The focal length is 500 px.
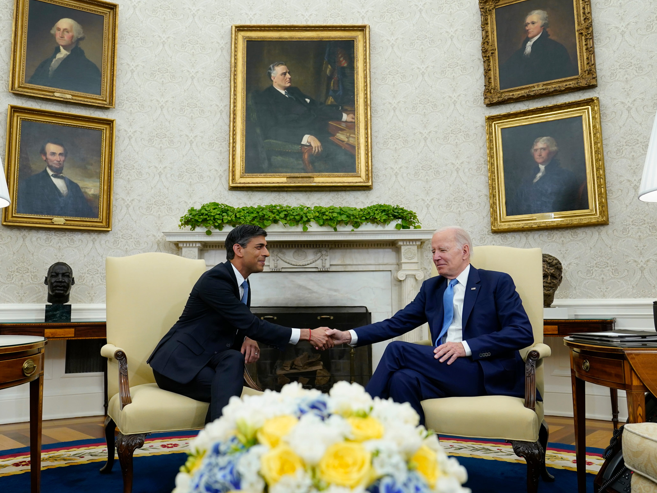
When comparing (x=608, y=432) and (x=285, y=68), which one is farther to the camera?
(x=285, y=68)

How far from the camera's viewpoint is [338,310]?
505cm

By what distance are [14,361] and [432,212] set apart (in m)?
4.15

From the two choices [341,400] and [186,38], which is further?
[186,38]

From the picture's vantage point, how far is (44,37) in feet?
16.2

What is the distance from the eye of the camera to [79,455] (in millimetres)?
3462

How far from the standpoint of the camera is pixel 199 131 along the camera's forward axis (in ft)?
17.7

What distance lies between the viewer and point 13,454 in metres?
3.45

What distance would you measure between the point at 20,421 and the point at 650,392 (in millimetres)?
4981

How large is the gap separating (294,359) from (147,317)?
6.80 feet

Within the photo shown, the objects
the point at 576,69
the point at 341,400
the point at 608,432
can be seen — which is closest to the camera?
the point at 341,400

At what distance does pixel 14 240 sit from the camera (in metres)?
4.72

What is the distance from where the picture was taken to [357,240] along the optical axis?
5033mm

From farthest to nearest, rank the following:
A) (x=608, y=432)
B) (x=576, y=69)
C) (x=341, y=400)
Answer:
(x=576, y=69), (x=608, y=432), (x=341, y=400)

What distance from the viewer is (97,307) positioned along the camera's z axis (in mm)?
4895

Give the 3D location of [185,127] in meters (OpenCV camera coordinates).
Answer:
(-1.57, -1.31, 5.37)

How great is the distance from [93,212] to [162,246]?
0.77 metres

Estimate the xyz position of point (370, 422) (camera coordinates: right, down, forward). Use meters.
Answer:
(0.08, 0.34, 0.96)

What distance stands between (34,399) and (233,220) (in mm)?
2589

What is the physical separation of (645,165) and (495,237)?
8.59ft

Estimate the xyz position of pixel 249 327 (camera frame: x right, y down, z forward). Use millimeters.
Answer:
(-465, 474, 2896)

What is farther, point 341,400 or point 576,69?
point 576,69

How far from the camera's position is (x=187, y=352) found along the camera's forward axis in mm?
2725
